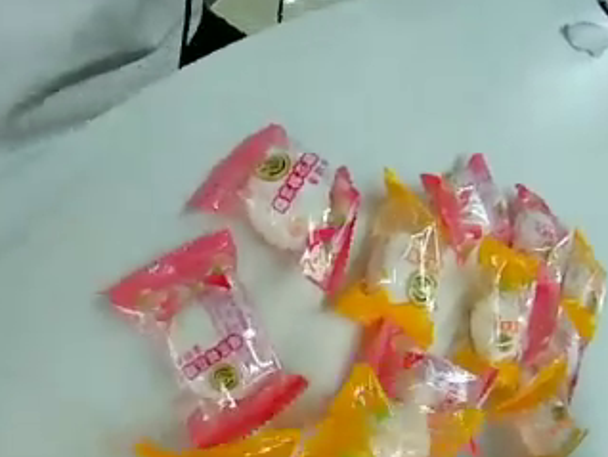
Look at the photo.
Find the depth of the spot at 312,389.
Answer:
Approximately 15.0 centimetres
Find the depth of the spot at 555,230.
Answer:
Approximately 21.2 centimetres
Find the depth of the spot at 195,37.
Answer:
Approximately 35.9 centimetres
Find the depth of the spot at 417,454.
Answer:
Approximately 12.2 centimetres
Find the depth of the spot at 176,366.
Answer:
Approximately 12.3 centimetres
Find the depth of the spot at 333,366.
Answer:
Approximately 15.7 centimetres
